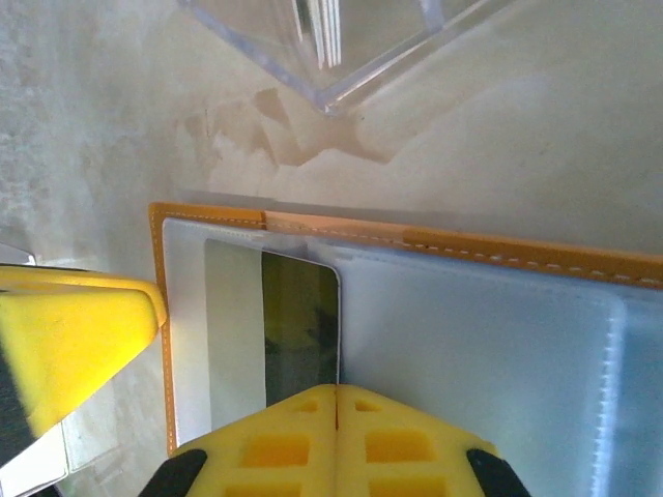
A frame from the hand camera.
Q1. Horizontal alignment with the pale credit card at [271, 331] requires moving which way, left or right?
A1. left

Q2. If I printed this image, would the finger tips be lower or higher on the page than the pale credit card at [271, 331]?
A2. lower

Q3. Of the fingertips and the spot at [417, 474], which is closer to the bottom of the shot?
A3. the spot at [417, 474]

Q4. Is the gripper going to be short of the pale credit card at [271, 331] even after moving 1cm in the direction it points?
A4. yes

